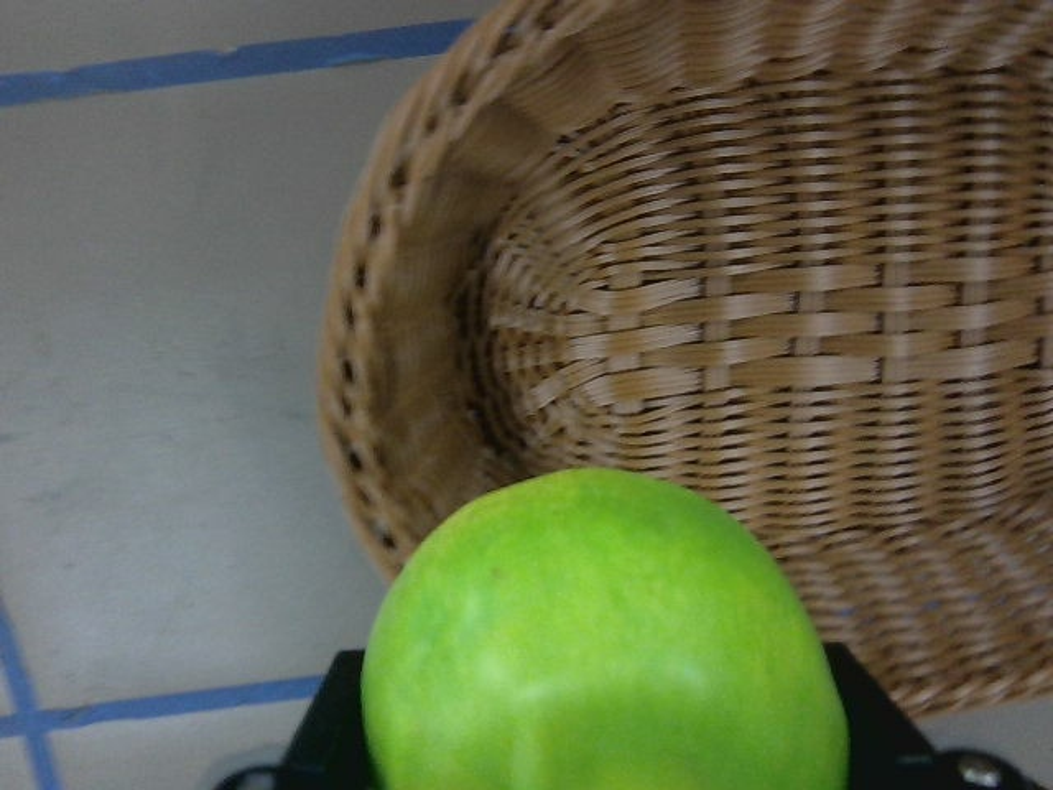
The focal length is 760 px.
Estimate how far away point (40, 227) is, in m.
0.262
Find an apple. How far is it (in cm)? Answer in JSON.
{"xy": [589, 632], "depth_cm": 12.5}
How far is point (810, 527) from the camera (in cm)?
29.7
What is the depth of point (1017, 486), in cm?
30.0
